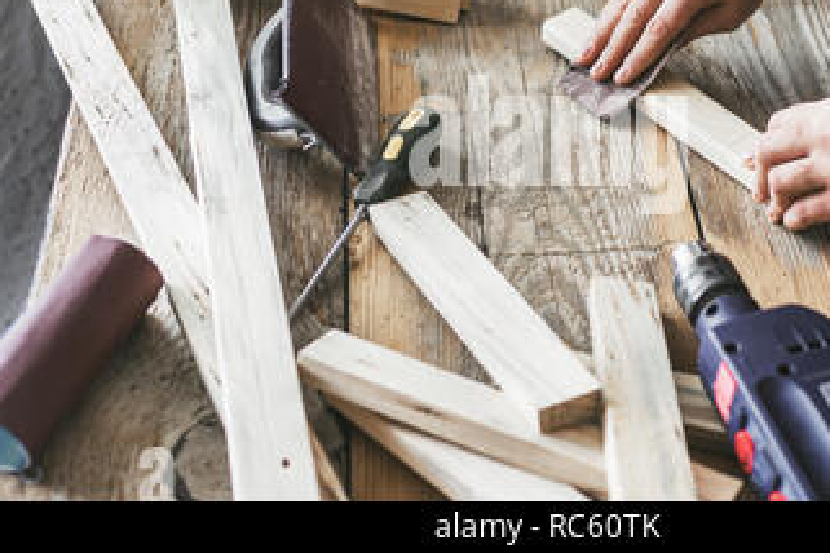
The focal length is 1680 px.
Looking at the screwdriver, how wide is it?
0.03 meters

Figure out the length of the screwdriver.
0.18 meters

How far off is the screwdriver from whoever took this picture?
1.21 meters

